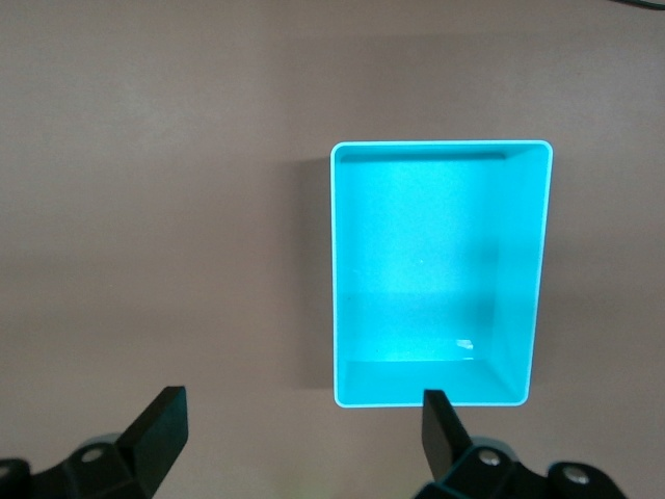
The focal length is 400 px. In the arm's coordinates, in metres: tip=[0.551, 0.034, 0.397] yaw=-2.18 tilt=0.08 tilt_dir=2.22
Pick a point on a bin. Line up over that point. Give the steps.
Bin: at (436, 270)
Where the gripper would land: (330, 241)
Error right in the picture ≈ 0.145 m
Error up in the picture ≈ -0.042 m
Picture right, in the arm's axes = (cos(yaw), sin(yaw)) = (cos(-2.18), sin(-2.18)) = (-0.572, -0.820)
Picture up, in the arm's axes = (-sin(yaw), cos(yaw)) = (0.820, -0.572)
Move = error right × picture right + error up × picture up = 0.145 × (-0.572, -0.820) + (-0.042) × (0.820, -0.572) = (-0.117, -0.095) m
Goal = tip + move = (0.551, 0.034) + (-0.117, -0.095) = (0.434, -0.061) m
Distance to move = √((-0.117)² + (-0.095)²) = 0.151 m
Lined up to begin with (within 0.02 m)? 0.151 ≥ 0.02, so no
